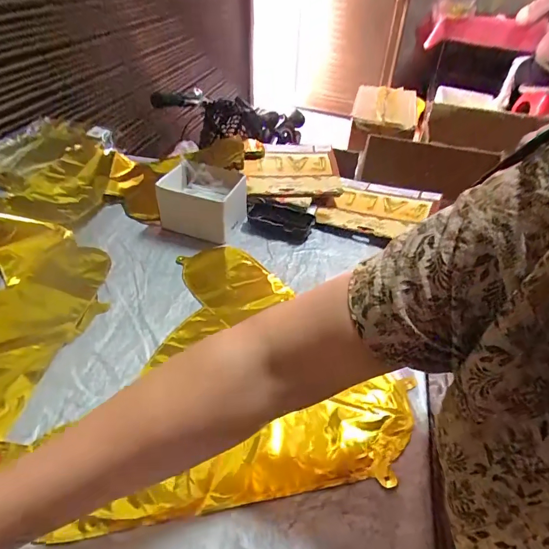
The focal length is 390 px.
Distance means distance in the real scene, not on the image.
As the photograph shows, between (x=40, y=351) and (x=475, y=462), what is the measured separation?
455 millimetres

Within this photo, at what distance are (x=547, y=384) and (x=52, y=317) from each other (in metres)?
0.52

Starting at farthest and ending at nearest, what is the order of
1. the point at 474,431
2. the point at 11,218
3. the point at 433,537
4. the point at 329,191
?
the point at 329,191
the point at 11,218
the point at 433,537
the point at 474,431

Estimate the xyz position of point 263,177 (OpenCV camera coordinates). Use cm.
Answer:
(-1.9, -17.5, 69.8)

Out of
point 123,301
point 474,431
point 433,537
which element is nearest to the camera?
point 474,431

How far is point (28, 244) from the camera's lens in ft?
1.91

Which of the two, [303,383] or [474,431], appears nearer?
[474,431]

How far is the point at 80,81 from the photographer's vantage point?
3.507 ft

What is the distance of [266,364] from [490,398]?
0.14 metres

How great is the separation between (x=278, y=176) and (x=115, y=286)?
340mm

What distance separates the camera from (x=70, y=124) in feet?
2.65

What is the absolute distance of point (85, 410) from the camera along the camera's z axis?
0.40 metres

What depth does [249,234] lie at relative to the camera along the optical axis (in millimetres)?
623

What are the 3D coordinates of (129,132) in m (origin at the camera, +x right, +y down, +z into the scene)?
(-0.535, -0.524, 1.427)

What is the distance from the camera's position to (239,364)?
0.882 feet

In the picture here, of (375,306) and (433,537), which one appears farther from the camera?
(433,537)

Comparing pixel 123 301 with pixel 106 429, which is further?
pixel 123 301

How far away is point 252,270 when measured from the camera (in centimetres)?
57.2

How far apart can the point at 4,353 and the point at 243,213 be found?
0.38m

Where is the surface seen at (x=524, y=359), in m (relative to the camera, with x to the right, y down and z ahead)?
(0.135, 0.046, 0.210)

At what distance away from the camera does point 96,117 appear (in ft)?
4.29

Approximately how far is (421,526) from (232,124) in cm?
128.4

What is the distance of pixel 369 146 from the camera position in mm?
1439
